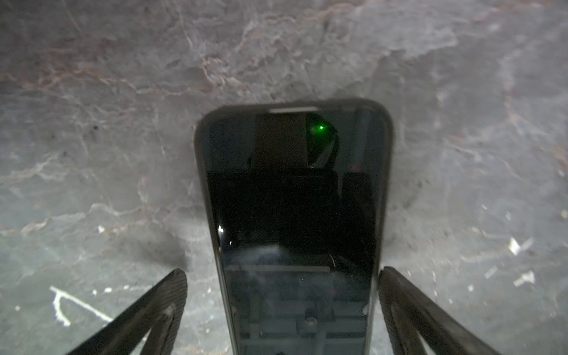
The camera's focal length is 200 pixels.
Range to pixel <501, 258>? Approximately 10.5 cm.
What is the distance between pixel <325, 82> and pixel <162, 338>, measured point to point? Estimated: 11.5 cm.
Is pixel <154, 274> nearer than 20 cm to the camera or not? yes
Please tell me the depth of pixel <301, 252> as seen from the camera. Looks like 9.8 cm.
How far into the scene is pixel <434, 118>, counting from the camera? Estimated at 8.4 cm.
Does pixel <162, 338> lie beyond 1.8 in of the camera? yes
